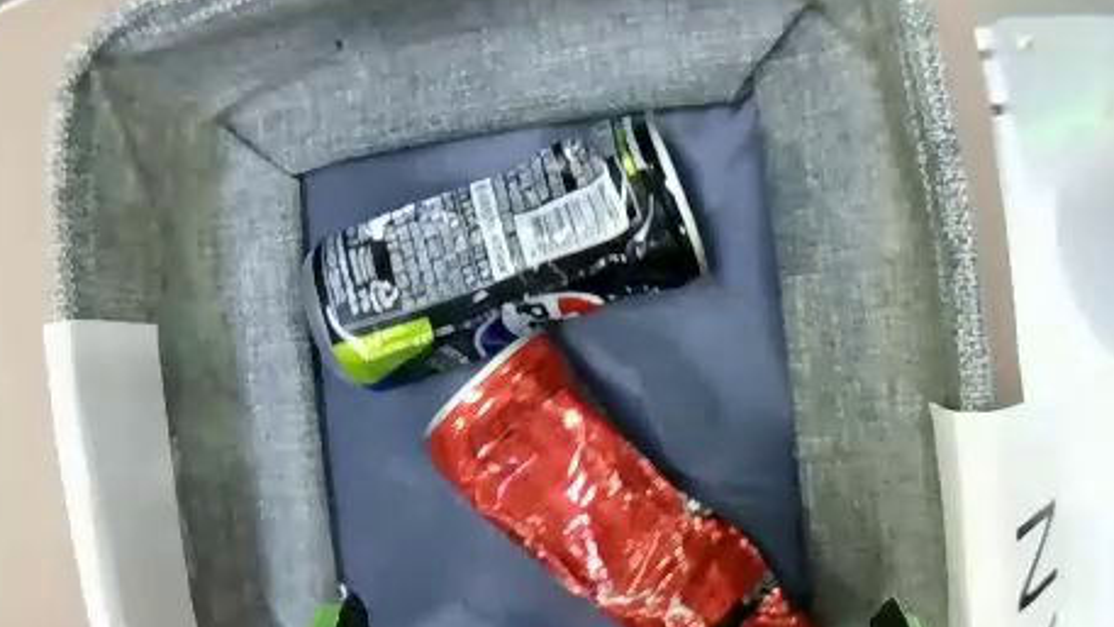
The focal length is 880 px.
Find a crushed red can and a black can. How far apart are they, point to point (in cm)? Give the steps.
Crushed red can: at (535, 457), depth ≈ 24.6 cm
Black can: at (420, 291), depth ≈ 24.7 cm
Offset in the image plane ≈ 5.7 cm
Depth offset = 24.7 - 24.6 = 0.1 cm
Distance = √(offset in the image plane² + depth offset²) = √(5.7² + 0.1²) = 5.7 cm
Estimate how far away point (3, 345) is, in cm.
33.6
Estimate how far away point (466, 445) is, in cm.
24.9
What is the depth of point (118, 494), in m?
0.217
